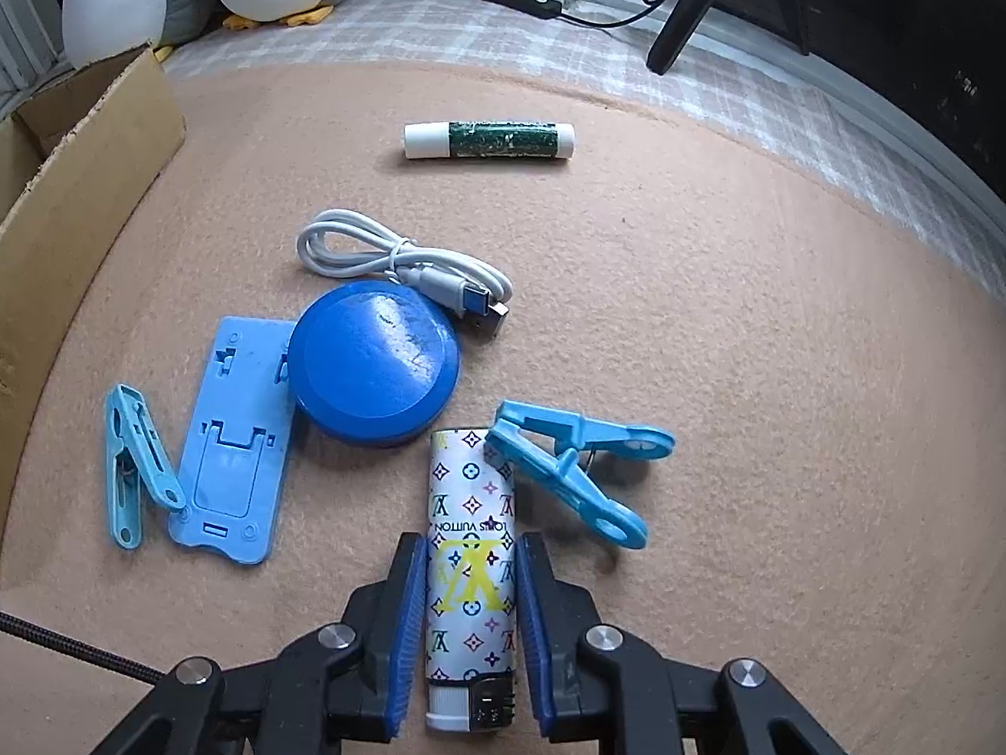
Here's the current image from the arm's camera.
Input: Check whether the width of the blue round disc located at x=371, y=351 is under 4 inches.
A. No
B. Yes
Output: B
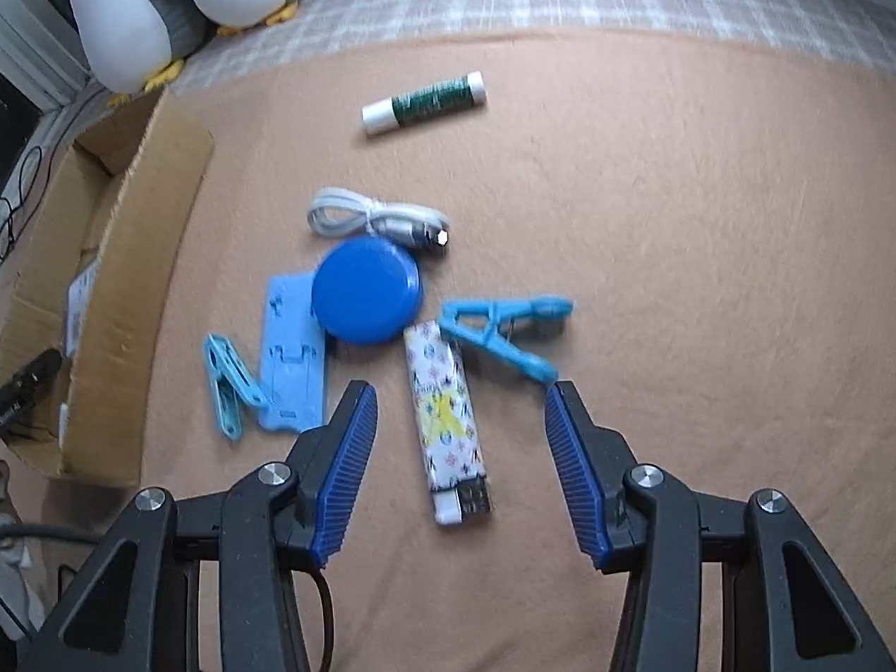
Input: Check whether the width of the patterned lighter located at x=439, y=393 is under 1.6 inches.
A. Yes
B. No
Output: A
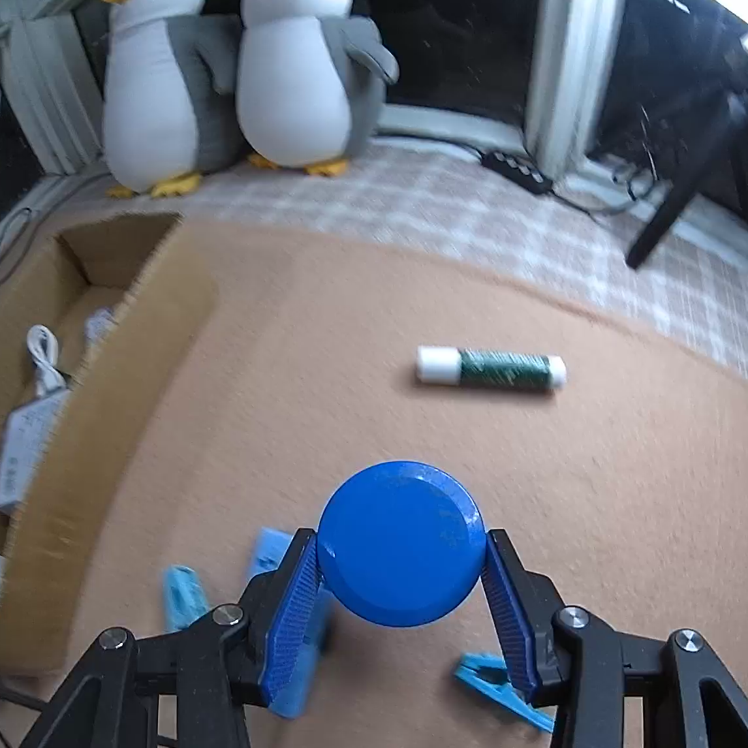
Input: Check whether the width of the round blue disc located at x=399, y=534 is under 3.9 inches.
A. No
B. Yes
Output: B
